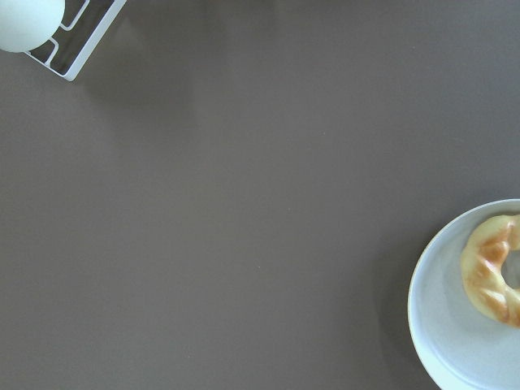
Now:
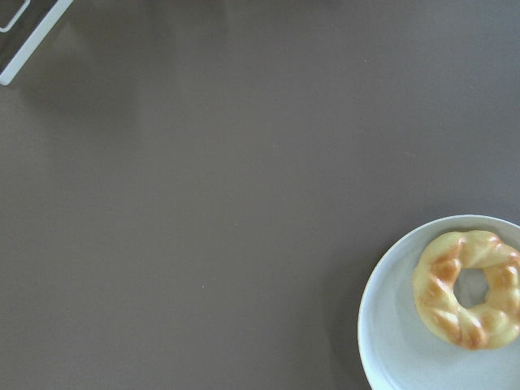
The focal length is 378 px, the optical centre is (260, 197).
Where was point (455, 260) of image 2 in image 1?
[503, 242]
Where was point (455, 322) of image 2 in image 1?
[502, 301]
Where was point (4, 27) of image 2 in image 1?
[68, 25]
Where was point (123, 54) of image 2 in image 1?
[179, 49]
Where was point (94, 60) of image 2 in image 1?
[151, 55]
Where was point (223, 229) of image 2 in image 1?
[277, 214]
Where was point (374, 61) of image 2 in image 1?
[422, 47]
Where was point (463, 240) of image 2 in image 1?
[512, 223]
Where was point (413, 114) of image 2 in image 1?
[462, 99]
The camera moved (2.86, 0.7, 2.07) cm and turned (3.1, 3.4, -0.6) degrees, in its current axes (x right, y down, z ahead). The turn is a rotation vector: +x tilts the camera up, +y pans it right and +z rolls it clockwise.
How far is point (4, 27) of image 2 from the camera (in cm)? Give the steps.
Match in image 1: (68, 25)
Lens distortion: small
Corrected for the turn = (68, 25) rotated by (-3.1, -3.4, 0.6) degrees = (46, 42)
Disparity in x = 46 − 4 = 42 px
Pixels from centre = 46 − 260 = -214 px
Depth = (focal length × move right − pixels from centre × move ahead) / disparity = (378 × 2.86 − (-214) × 2.07) / 42 = (1081.08 − (-442.98)) / 42 = 1524.06 / 42 = 36.3 cm
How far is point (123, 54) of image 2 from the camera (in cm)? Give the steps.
Match in image 1: (179, 49)
Lens distortion: small
Corrected for the turn = (179, 49) rotated by (-3.1, -3.4, 0.6) degrees = (158, 69)
Disparity in x = 158 − 123 = 35 px
Pixels from centre = 158 − 260 = -102 px
Depth = (focal length × move right − pixels from centre × move ahead) / disparity = (378 × 2.86 − (-102) × 2.07) / 35 = (1081.08 − (-211.14)) / 35 = 1292.22 / 35 = 36.9 cm
